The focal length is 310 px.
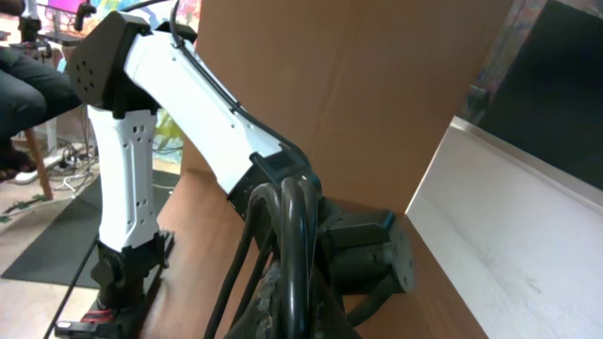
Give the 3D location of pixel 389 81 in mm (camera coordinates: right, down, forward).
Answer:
(268, -257, 905)

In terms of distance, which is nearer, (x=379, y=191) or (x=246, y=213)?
(x=246, y=213)

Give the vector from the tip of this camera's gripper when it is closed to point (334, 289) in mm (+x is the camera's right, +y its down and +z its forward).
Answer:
(31, 71, 172)

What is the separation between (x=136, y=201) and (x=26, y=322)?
126.0 centimetres

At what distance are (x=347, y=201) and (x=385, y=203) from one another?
14.6 cm

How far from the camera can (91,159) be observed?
225.8 centimetres

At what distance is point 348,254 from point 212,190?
73.3 centimetres

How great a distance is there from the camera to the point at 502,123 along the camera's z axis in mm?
893

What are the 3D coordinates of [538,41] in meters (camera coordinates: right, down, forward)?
(0.672, -0.355, 0.851)

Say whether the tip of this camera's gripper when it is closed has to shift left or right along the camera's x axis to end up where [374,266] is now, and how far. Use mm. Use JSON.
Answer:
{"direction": "right", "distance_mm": 61}

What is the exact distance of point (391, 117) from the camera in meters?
0.96

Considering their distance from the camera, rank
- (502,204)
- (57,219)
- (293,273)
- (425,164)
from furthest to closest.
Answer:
(57,219), (425,164), (502,204), (293,273)

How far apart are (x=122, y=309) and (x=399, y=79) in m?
0.87

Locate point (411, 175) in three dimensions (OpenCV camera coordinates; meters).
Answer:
(0.393, 0.026, 1.073)

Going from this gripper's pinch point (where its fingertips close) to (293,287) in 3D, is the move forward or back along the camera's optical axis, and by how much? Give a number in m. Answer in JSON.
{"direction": "back", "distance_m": 0.026}

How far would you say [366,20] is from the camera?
0.83 m

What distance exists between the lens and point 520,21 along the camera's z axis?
882 millimetres

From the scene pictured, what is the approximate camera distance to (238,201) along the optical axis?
0.28 meters

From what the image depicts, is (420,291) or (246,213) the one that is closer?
(246,213)

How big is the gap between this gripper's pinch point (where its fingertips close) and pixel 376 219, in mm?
169

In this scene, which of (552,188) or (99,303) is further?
(552,188)

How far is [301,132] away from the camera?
96.0 cm

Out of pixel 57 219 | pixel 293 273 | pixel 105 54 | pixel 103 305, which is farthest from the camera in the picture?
pixel 57 219

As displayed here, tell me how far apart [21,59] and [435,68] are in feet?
5.74

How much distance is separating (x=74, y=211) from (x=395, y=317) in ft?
6.13

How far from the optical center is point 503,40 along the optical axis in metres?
0.90

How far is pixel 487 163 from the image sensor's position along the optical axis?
0.82m
